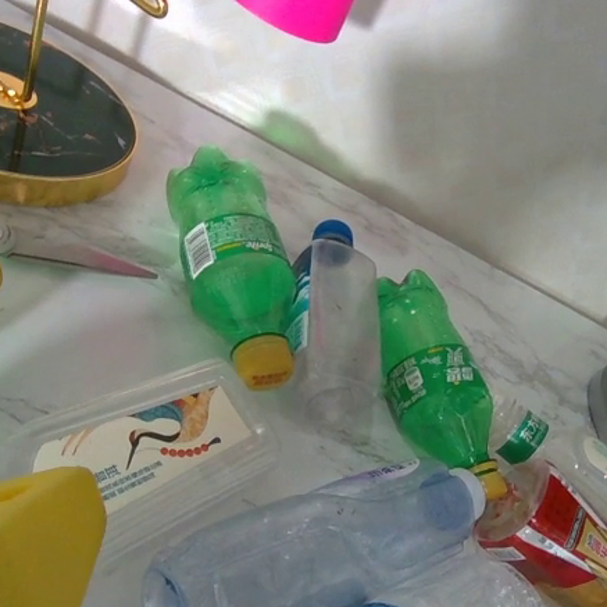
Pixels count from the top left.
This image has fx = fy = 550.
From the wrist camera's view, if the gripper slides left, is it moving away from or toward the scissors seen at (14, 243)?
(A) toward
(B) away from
(A)
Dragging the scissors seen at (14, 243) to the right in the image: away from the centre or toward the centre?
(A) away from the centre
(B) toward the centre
(B)
